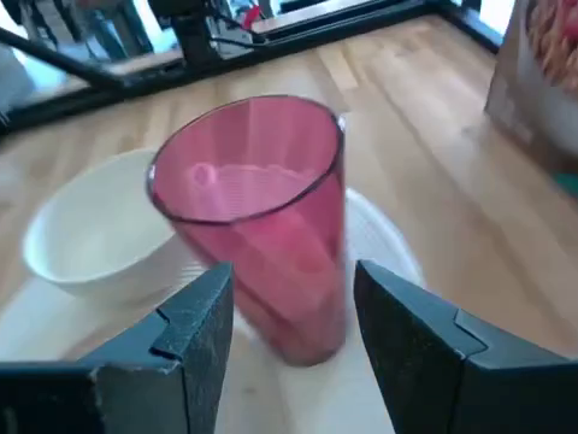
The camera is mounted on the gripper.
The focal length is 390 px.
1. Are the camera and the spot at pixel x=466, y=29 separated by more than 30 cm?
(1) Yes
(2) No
1
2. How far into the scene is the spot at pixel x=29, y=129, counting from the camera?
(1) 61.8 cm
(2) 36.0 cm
1
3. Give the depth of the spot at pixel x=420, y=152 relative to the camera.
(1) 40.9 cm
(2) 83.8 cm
1
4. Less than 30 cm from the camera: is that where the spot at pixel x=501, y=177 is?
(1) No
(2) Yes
1
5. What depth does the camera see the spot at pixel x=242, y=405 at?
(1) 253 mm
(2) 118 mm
1
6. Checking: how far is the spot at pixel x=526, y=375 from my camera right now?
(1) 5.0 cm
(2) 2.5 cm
1
